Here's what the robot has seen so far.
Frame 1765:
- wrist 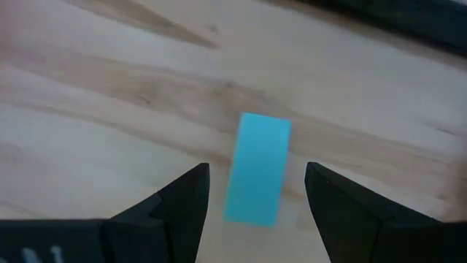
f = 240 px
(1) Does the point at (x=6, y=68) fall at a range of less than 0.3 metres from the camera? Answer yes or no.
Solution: Yes.
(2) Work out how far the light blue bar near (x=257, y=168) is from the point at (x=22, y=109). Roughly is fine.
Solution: 0.15 metres.
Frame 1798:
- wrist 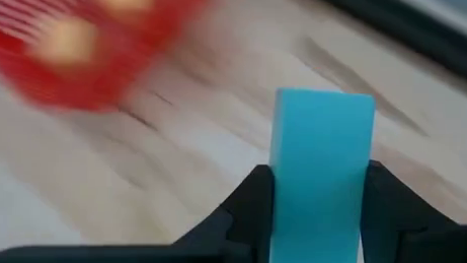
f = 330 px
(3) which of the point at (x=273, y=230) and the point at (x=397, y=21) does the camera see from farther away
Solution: The point at (x=397, y=21).
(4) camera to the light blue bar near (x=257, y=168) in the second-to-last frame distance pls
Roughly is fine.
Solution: 0.13 metres.
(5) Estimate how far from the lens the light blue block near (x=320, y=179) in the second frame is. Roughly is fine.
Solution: 0.09 metres.
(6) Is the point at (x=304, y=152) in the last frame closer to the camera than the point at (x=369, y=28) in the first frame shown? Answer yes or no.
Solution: Yes.
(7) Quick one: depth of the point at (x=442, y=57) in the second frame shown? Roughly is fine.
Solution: 0.20 metres.
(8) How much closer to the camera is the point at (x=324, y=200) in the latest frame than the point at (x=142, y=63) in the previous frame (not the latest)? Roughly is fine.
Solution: 0.06 metres.
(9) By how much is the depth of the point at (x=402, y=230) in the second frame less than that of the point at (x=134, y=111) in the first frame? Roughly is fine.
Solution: 0.09 metres.
